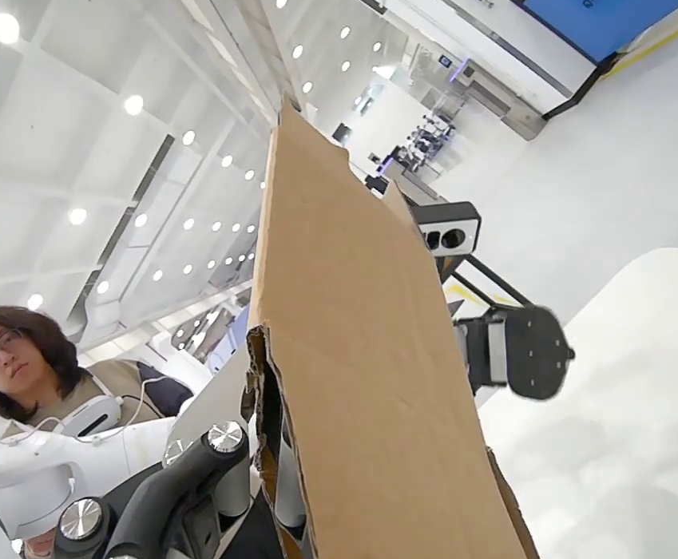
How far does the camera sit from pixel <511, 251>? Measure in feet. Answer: around 10 feet
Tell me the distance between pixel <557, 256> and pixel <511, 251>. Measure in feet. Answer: around 2 feet
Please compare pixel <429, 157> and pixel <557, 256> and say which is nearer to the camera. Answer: pixel <557, 256>
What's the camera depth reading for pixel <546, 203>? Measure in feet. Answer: around 10 feet
